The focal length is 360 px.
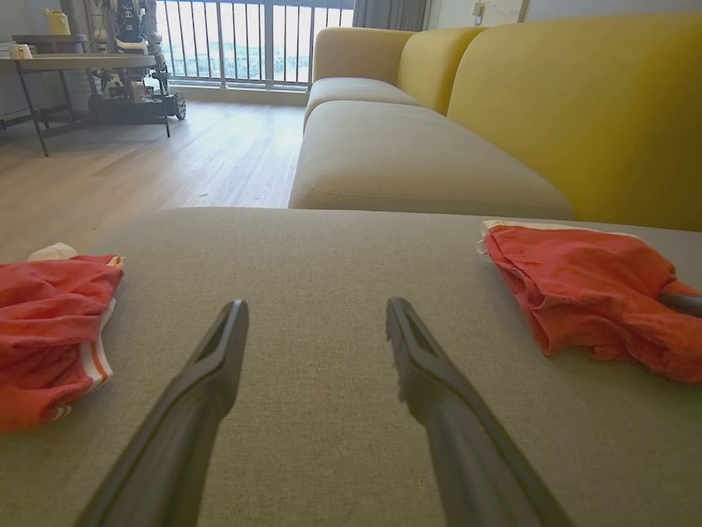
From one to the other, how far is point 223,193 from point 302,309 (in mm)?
1353

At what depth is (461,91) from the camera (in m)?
1.51

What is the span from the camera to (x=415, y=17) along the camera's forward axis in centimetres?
335.1

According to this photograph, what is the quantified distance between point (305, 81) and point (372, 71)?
1.30 meters

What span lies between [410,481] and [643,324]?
0.19m

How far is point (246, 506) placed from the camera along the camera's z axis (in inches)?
6.87

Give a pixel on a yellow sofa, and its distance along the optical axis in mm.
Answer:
(616, 110), 721 mm

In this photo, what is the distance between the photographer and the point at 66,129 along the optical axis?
214.6 cm

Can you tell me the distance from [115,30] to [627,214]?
3004 mm

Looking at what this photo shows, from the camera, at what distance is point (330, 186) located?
0.69 meters

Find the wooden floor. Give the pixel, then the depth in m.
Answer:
(67, 169), 1.618 m

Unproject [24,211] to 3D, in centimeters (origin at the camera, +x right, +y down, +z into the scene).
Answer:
(-122.5, -20.1, 120.9)

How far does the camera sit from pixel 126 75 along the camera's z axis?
249.0cm

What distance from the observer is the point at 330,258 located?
0.37m

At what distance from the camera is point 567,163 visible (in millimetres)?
837

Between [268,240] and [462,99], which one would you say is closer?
[268,240]

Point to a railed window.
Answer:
(257,39)

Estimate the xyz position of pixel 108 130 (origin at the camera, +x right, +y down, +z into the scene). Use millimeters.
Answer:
(-1643, -910, 2285)

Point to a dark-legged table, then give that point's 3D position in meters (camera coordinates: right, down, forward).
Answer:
(67, 61), at (-1.425, -1.025, 1.660)

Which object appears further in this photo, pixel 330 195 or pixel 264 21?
pixel 264 21

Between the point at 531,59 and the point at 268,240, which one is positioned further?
the point at 531,59
